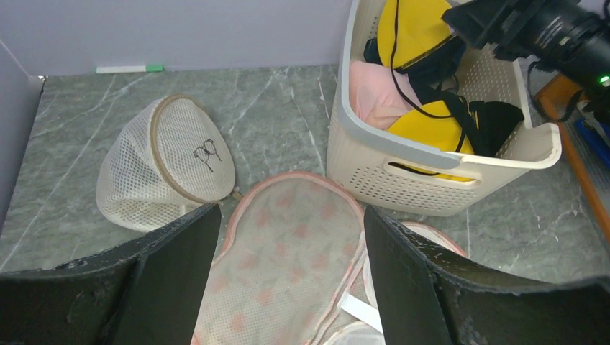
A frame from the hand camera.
Relative to the beige round bag at <168, 168>, is the camera's pointing error a leftward one?
No.
Pushing it toward the image centre, which direction does the beige round bag at <168, 168> go: right or left?
Right.
